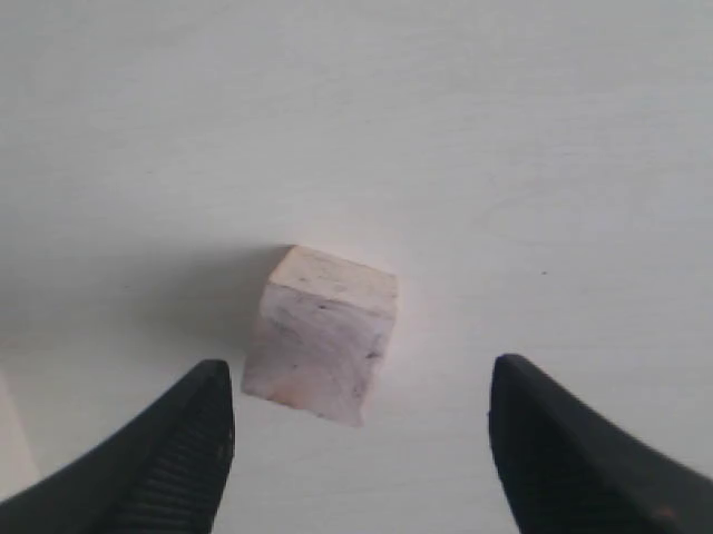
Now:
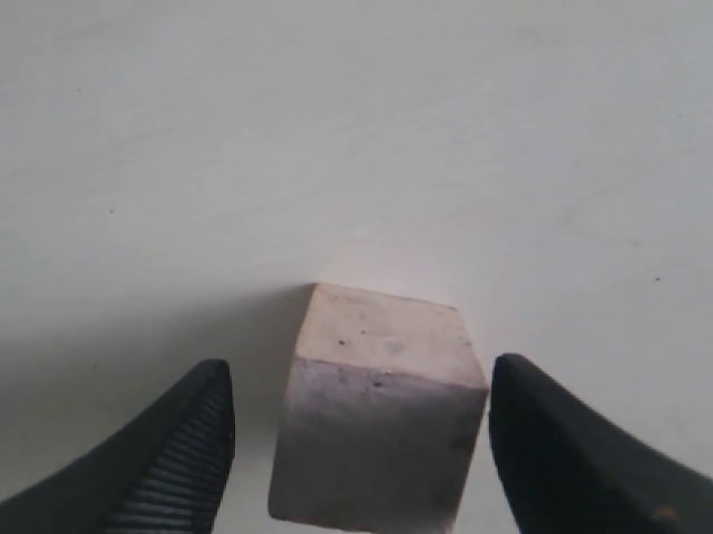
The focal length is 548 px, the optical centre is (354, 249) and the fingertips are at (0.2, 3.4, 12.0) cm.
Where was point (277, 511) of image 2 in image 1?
[247, 389]
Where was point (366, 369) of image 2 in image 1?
[315, 295]
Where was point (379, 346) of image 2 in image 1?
[329, 285]
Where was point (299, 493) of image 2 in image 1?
[262, 378]
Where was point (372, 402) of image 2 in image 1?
[317, 318]
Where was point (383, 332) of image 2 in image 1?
[335, 279]
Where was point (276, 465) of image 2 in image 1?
[249, 357]
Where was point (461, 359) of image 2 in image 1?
[384, 302]
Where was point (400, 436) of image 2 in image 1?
[331, 342]
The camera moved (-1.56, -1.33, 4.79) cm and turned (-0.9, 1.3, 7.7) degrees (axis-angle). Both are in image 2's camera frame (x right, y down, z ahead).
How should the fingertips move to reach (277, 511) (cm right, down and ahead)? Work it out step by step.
In image 1: (247, 389)
Lens distortion: small
With the camera's turn undone = (247, 389) rotated by (0.9, -1.3, -7.7) degrees = (254, 394)
Disparity in y = 394 - 511 = -117 px
Pixels from centre = 394 - 249 = 145 px
Depth = (focal length * move down - pixels from centre * move ahead) / disparity = (548 * (-1.33) - 145 * 4.79) / (-117) = (-728.84 - 694.55) / (-117) = -1423.39 / (-117) = 12.2 cm
Right of the camera = (x - centre x) * depth / focal length = (277 - 354) * 12.2 / 548 = -1.7 cm
Down from the camera = (y - centre y) * depth / focal length = (511 - 249) * 12.2 / 548 = 5.8 cm
Offset = (right, down, depth) - fingertips = (-1.7, 5.8, 12.2) - (0.2, 3.4, 12.0) = (-1.9, 2.4, 0.2) cm
Between the fingers? no
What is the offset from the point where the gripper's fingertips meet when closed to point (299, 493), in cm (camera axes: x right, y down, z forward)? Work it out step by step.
In image 1: (262, 378)
Lens distortion: small
With the camera's turn undone = (262, 378) rotated by (0.9, -1.3, -7.7) degrees = (267, 381)
Disparity in y = 381 - 493 = -112 px
Pixels from centre = 381 - 249 = 132 px
Depth = (focal length * move down - pixels from centre * move ahead) / disparity = (548 * (-1.33) - 132 * 4.79) / (-112) = (-728.84 - 632.28) / (-112) = -1361.12 / (-112) = 12.2 cm
Right of the camera = (x - centre x) * depth / focal length = (299 - 354) * 12.2 / 548 = -1.2 cm
Down from the camera = (y - centre y) * depth / focal length = (493 - 249) * 12.2 / 548 = 5.4 cm
Offset = (right, down, depth) - fingertips = (-1.2, 5.4, 12.2) - (0.2, 3.4, 12.0) = (-1.4, 2.0, 0.2) cm
Between the fingers? no
